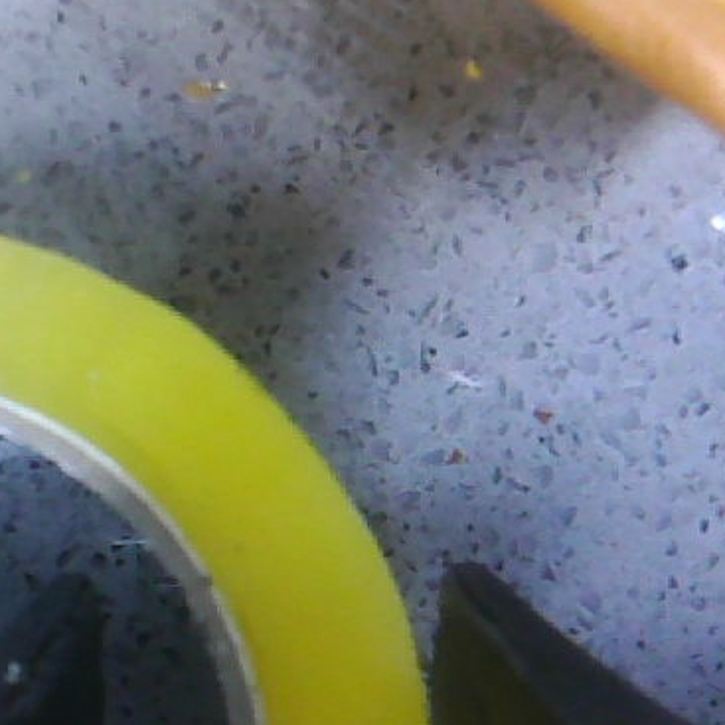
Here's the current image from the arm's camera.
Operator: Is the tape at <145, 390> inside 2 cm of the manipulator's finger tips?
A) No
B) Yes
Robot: A)
